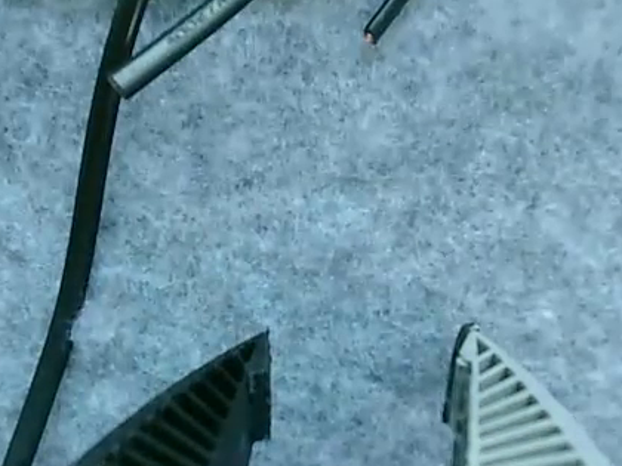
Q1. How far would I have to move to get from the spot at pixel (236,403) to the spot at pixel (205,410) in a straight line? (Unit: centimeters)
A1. ~0.5cm

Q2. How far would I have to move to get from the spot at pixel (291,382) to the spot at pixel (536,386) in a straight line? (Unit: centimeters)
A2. ~4.7cm

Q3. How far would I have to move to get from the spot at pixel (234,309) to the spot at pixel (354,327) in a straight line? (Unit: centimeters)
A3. ~2.4cm

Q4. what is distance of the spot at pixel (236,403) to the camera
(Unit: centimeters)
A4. ~10.8cm

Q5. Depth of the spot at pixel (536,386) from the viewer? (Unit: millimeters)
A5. ~103mm

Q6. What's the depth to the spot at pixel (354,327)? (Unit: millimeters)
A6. ~128mm

